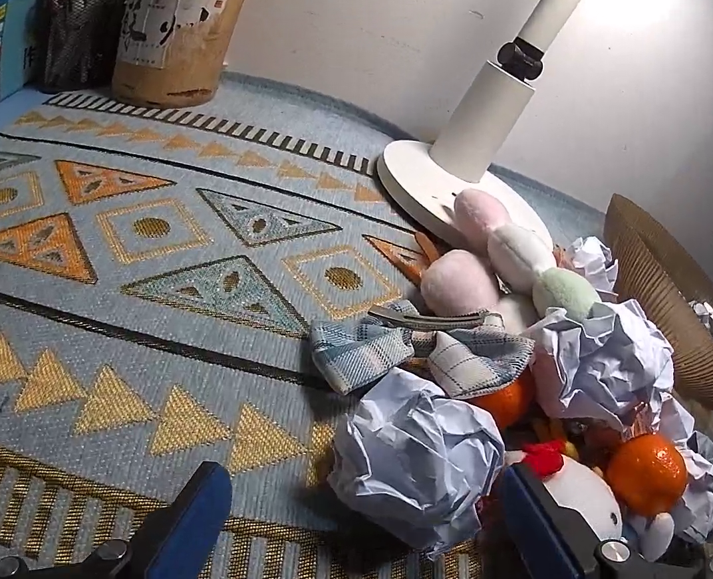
The segment joining the plush cat at (587,498) and the paper ball at (418,455) has a length of 2.7 inches.
Out of the spot at pixel (539,31) and the paper ball at (418,455), the one further from the camera is the spot at pixel (539,31).
The estimated depth of the plush cat at (587,498) from the camera is 4.3 inches.
Depth-wise, of the spot at pixel (316,396) and the spot at pixel (535,32), the nearer is the spot at pixel (316,396).
The camera is separated from the spot at pixel (136,486) by 4.0 inches.
The camera is separated from the spot at pixel (263,522) by 4.3 inches.
